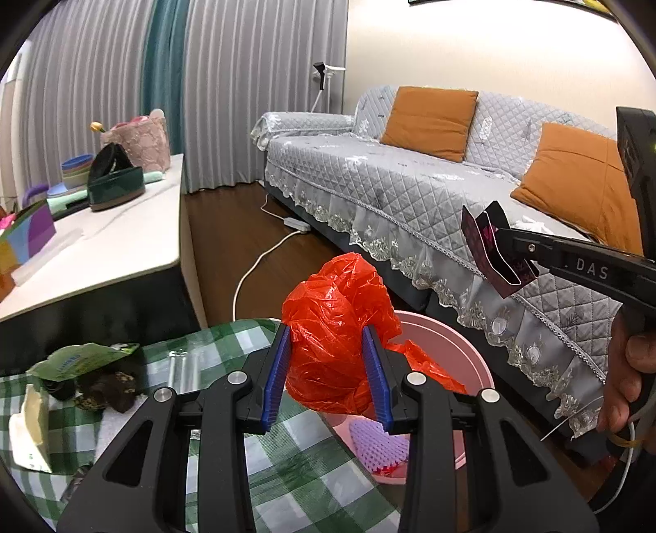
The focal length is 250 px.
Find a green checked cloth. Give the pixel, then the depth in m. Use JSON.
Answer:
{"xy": [295, 455], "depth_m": 0.161}

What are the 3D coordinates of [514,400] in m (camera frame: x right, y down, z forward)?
(0.480, 0.342, 0.448)

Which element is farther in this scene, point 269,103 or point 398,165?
point 269,103

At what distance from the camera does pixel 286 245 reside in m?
1.108

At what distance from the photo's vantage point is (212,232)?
120.6 cm

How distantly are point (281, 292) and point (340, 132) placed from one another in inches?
52.51

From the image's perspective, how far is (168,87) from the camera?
1.193 metres

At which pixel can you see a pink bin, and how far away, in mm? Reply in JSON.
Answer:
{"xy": [451, 340], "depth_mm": 331}

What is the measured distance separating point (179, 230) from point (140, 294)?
10.3cm

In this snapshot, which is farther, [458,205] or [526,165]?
[526,165]

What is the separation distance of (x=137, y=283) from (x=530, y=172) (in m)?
0.843

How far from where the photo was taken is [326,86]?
170.1 cm

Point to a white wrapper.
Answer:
(31,427)

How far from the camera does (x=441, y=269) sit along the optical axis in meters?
0.571

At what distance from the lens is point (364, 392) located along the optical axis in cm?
11.0

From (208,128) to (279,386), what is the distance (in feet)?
6.914

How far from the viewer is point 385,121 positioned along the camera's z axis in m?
1.395

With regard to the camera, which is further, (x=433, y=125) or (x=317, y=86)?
(x=317, y=86)

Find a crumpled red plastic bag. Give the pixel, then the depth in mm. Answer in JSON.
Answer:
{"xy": [336, 324], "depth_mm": 111}

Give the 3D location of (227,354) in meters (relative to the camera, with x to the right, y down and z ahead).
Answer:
(-0.107, 0.093, 0.243)

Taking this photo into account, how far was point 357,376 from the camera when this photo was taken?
0.357 feet

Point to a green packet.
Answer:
(82, 361)
